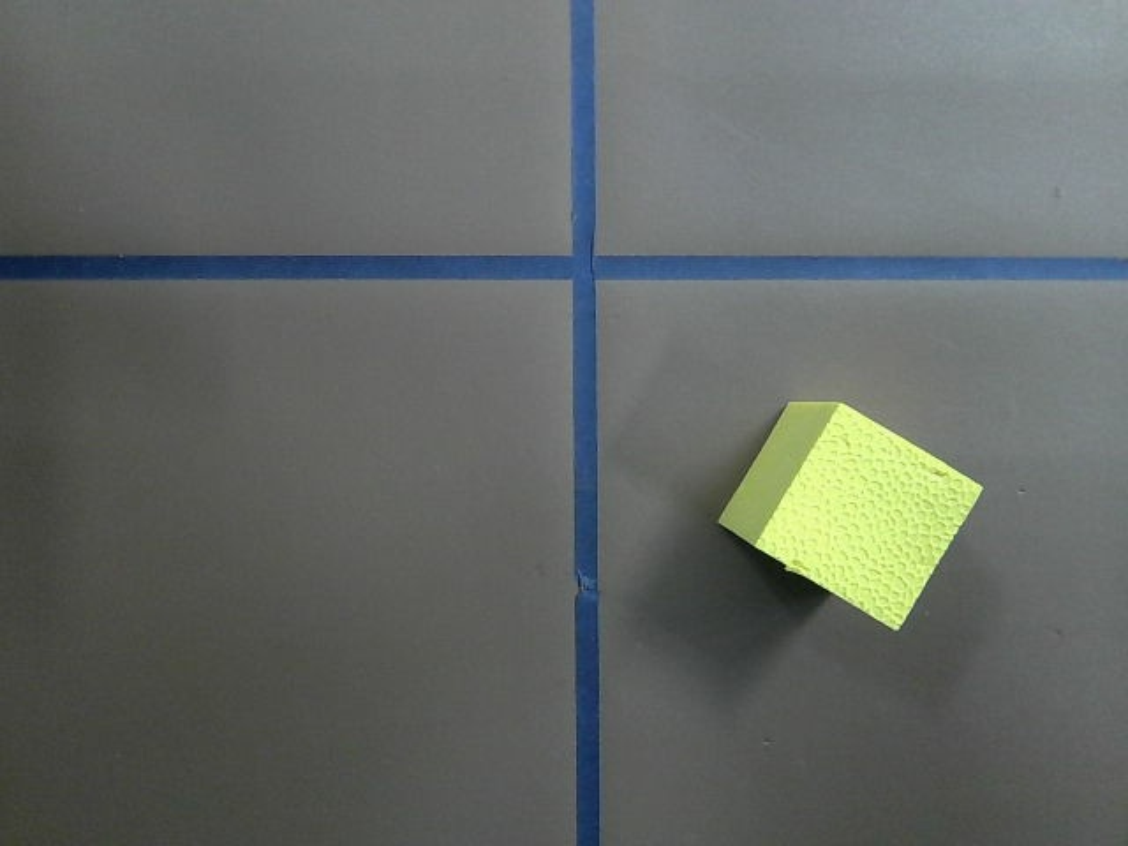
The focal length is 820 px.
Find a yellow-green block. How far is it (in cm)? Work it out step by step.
Location: (848, 503)
Opposite edges: (761, 452), (937, 558)
Span in the image = sqrt((937 - 761)**2 + (558 - 452)**2) = 205 px
True span ~ 7.6 cm
Distance = focal length * true span / span in the image = 820 * 7.6 / 205 = 30.4 cm
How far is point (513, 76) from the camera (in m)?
0.340
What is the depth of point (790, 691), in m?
0.353
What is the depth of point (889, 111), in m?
0.348
